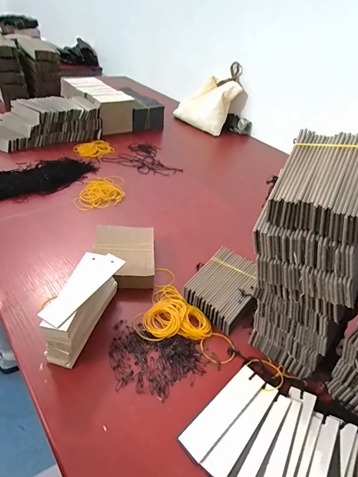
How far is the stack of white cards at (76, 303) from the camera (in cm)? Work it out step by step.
Edge pixels: (110, 253), (47, 362)
Physical size ≈ 16.9 cm
Size in pixels = √((110 - 47)² + (362 - 253)²) = 126 px
Focal length ≈ 290 px
Distance = focal length × physical size / size in pixels = 290 × 16.9 / 126 = 38.9 cm
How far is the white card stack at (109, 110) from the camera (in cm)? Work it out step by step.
Edge pixels: (60, 85), (132, 124)
Physical size ≈ 28.6 cm
Size in pixels = √((132 - 60)² + (124 - 85)²) = 82 px
Distance = focal length × physical size / size in pixels = 290 × 28.6 / 82 = 101.1 cm
